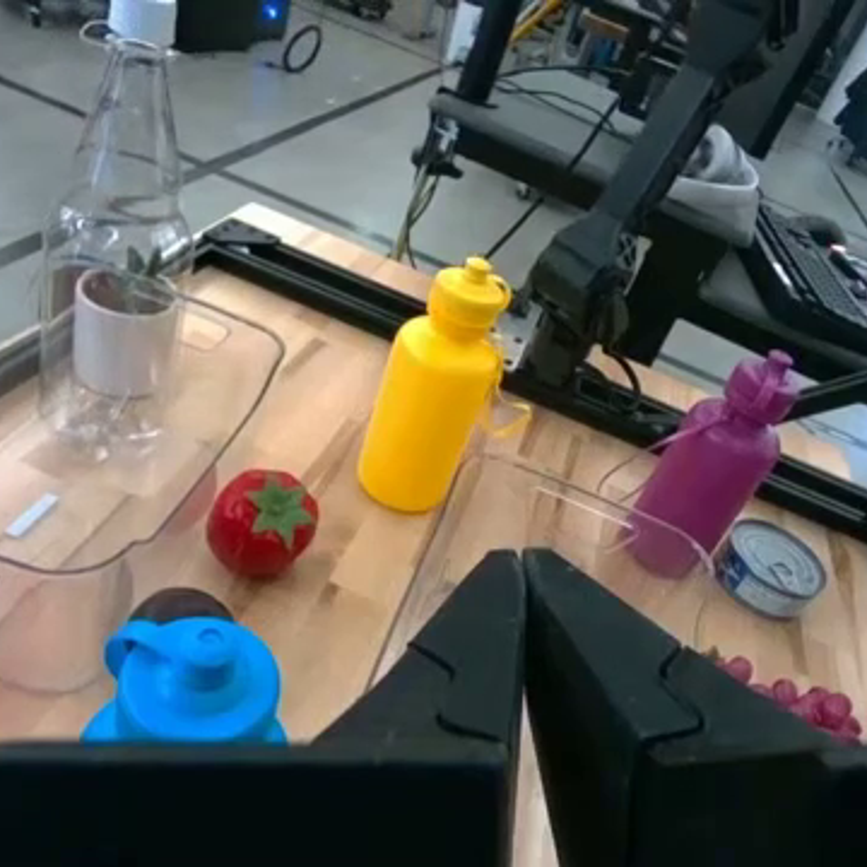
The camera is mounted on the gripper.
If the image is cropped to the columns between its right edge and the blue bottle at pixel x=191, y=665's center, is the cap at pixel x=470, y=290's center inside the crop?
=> yes
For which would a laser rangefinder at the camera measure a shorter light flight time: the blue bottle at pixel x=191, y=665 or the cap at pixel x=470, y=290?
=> the blue bottle
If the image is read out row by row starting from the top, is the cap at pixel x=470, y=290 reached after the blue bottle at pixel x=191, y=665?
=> no
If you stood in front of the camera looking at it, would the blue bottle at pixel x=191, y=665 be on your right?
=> yes
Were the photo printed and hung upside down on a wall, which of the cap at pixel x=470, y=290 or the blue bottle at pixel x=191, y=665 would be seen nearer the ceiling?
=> the blue bottle
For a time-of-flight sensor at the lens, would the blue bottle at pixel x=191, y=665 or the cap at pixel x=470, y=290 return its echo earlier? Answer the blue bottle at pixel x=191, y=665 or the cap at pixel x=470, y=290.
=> the blue bottle
